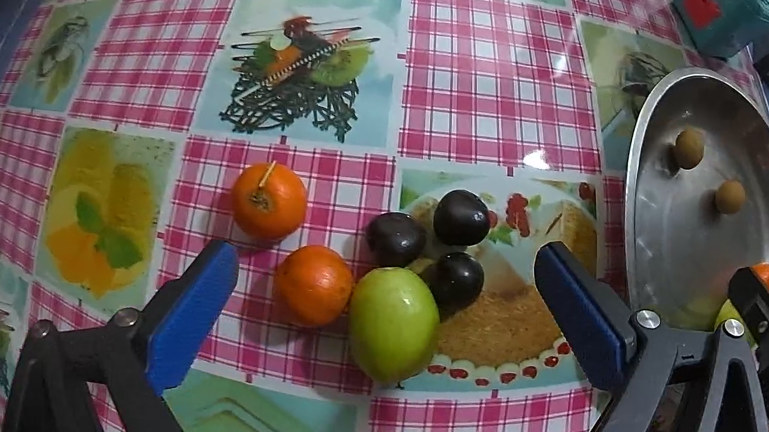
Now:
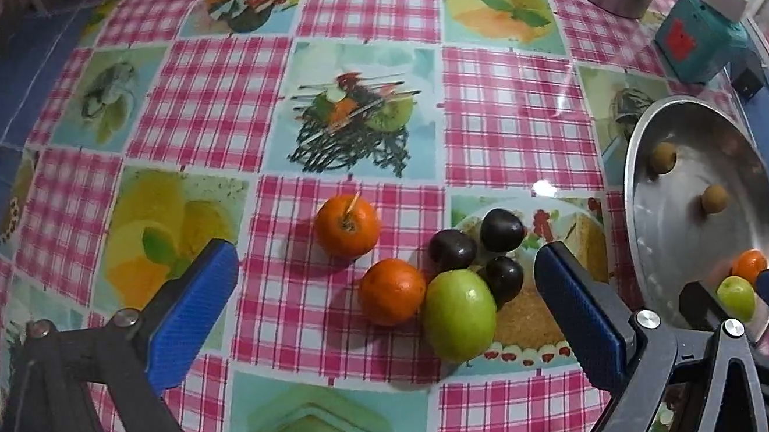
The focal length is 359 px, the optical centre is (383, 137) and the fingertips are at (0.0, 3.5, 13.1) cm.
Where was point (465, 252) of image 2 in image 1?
[409, 244]
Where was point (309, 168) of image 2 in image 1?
[240, 128]
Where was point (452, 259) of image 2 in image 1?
[389, 253]
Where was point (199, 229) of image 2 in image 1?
[127, 197]
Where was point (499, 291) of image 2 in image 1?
[446, 297]
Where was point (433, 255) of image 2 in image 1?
[370, 243]
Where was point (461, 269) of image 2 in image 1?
[398, 267]
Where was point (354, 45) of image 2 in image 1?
out of view
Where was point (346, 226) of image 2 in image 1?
[259, 203]
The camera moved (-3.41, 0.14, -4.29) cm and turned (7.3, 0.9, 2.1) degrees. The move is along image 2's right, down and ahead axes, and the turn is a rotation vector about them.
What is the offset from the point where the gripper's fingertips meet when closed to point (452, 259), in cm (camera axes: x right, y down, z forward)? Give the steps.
Same point in image 1: (389, 253)
Lens distortion: small
With the camera's turn undone = (389, 253) rotated by (-7.3, -0.9, -2.1) degrees = (389, 306)
Shift in x = 389 - 452 = -63 px
Pixels from centre = 389 - 383 = 6 px
Depth = (focal length * move right - pixels from centre * move ahead) / shift = (359 * (-3.41) - 6 * (-4.29)) / (-63) = (-1224.19 - (-25.74)) / (-63) = -1198.45 / (-63) = 19.0 cm
Right of the camera: about 3.8 cm
Down from the camera: about 6.8 cm
Offset = (right, down, depth) - fingertips = (3.8, 6.8, 19.0) - (0.0, 3.5, 13.1) = (3.8, 3.3, 5.9) cm
Between the fingers? no
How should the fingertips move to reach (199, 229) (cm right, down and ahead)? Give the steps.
Same point in image 1: (127, 197)
Lens distortion: too large to triangulate
Estimated depth: about 20.4 cm
Right of the camera: about -11.9 cm
Down from the camera: about 6.0 cm
Offset = (right, down, depth) - fingertips = (-11.9, 6.0, 20.4) - (0.0, 3.5, 13.1) = (-11.9, 2.5, 7.3) cm
Between the fingers? no
